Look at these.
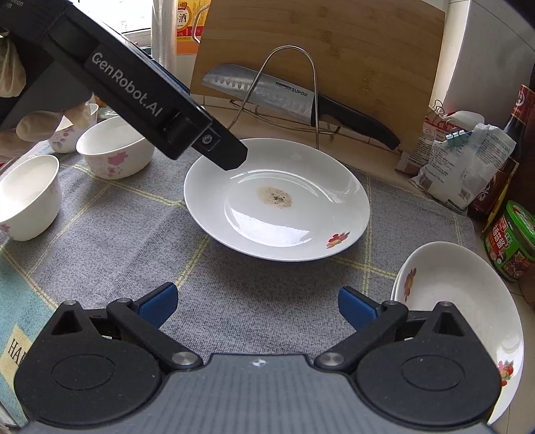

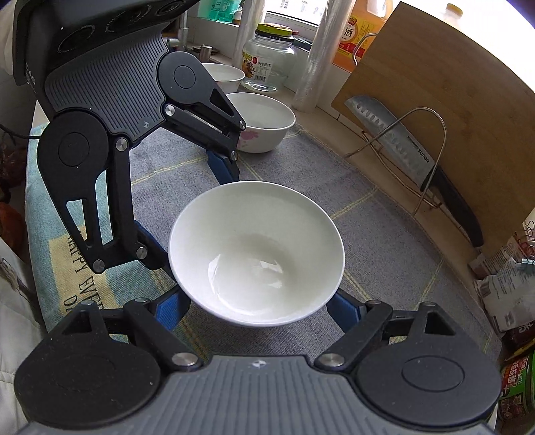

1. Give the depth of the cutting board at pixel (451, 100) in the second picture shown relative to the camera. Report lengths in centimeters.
Somewhere near 24.0 cm.
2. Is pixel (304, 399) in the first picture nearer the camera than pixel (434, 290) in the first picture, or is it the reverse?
Pretty sure it's pixel (304, 399) in the first picture.
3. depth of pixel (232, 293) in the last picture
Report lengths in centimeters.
The camera is 15.3 cm from pixel (232, 293) in the last picture.
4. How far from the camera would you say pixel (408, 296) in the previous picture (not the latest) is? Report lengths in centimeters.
Pixel (408, 296) in the previous picture (not the latest) sits about 17.9 cm away.
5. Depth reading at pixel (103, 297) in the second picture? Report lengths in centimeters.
17.7 cm.
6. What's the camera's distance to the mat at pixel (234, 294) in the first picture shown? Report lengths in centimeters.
Approximately 19.0 cm.
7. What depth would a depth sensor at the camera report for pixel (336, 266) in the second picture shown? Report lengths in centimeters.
It's about 14.0 cm away.
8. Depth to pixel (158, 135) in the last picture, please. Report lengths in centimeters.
The camera is 31.4 cm from pixel (158, 135) in the last picture.
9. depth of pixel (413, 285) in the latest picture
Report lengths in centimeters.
Estimated at 25.2 cm.
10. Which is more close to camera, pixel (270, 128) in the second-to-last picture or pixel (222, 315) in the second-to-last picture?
Pixel (222, 315) in the second-to-last picture is the nearer one.
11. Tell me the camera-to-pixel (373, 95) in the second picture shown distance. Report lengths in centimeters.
32.0 cm from the camera.
